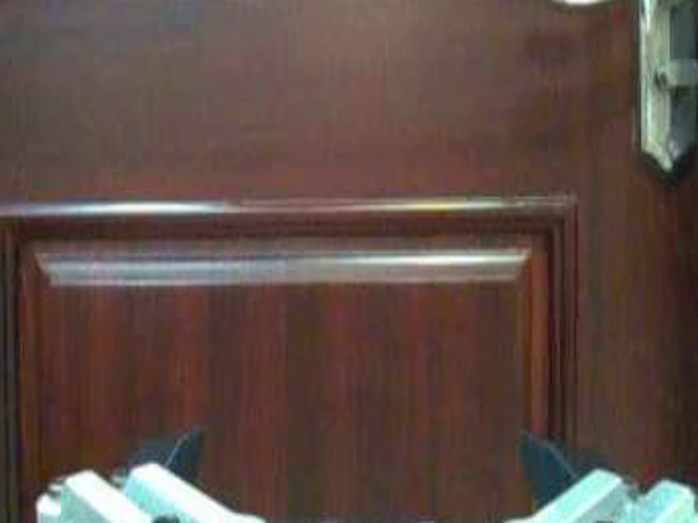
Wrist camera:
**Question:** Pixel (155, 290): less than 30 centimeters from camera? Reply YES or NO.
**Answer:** NO

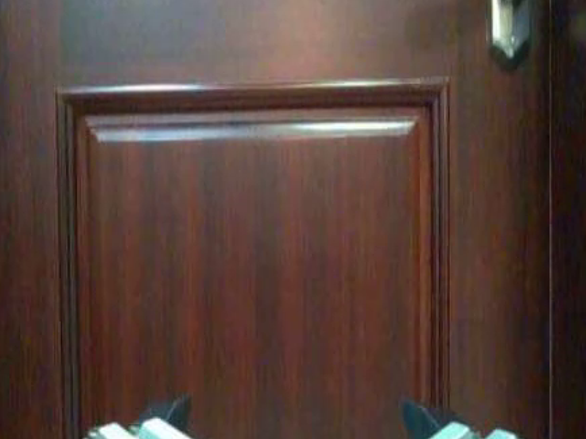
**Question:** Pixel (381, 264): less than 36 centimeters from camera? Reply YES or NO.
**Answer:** NO

